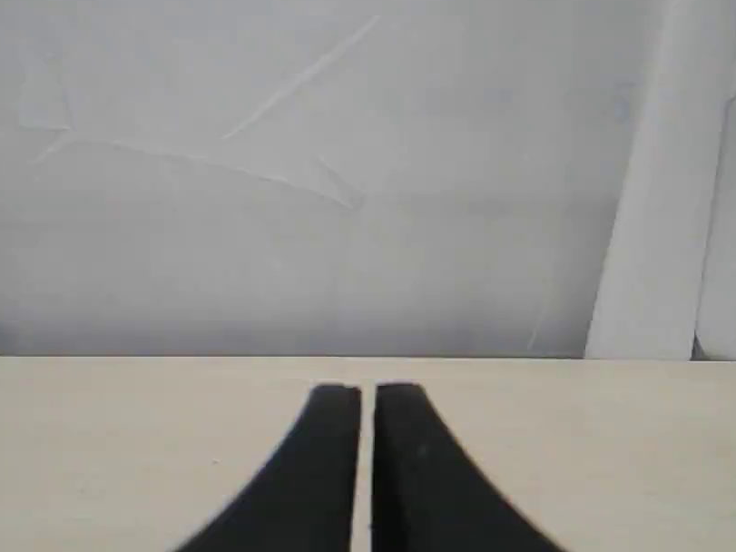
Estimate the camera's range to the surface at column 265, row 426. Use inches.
23.6 inches
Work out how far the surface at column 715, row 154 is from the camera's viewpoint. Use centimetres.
72.0 centimetres
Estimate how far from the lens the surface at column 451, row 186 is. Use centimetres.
72.3 centimetres
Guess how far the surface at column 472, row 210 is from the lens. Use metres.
0.732 metres
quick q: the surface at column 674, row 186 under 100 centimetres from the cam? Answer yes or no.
yes
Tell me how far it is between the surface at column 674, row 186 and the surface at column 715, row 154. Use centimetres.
4.4 centimetres
